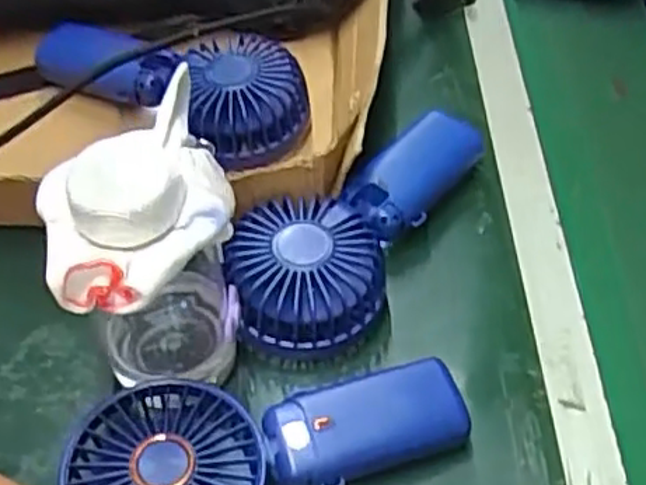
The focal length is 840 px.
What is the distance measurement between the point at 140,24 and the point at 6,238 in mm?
178

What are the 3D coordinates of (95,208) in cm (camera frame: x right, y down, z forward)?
(-8.6, -1.3, 31.9)

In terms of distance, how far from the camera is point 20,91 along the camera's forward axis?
0.547 metres

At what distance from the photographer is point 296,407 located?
38.8 cm

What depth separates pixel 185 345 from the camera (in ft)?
1.407

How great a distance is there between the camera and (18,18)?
58.0 cm

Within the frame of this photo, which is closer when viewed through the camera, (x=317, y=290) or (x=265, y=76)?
(x=317, y=290)

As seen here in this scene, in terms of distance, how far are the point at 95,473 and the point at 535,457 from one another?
0.206 m

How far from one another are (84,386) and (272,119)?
183 millimetres

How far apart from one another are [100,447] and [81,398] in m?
0.060

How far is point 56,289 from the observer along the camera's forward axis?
12.55 inches

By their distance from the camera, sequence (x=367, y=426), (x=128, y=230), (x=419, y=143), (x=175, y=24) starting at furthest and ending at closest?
(x=175, y=24), (x=419, y=143), (x=367, y=426), (x=128, y=230)

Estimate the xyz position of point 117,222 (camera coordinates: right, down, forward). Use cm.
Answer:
(-7.9, -0.8, 32.1)

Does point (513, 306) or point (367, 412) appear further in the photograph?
point (513, 306)

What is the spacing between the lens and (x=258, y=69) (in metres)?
0.505

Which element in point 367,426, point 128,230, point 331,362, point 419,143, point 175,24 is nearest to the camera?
point 128,230

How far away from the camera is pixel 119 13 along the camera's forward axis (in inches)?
22.51

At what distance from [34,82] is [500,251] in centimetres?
31.6

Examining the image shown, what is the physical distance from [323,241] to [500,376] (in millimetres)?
115

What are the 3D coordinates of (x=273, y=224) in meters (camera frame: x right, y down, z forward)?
(-0.026, -0.009, 0.438)

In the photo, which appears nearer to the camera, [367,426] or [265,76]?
[367,426]

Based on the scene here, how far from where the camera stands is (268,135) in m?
0.497

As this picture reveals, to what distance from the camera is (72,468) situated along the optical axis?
36.2 cm
